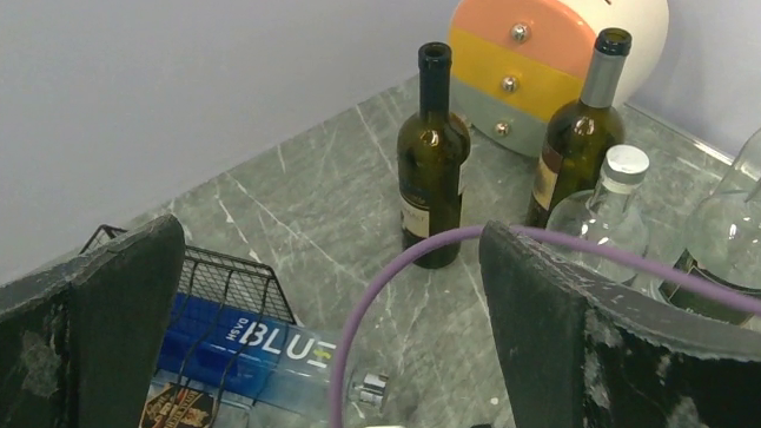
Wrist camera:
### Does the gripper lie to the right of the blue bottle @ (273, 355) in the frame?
yep

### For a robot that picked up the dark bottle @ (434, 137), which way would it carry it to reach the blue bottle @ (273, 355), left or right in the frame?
left

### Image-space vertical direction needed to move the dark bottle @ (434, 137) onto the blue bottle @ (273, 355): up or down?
down

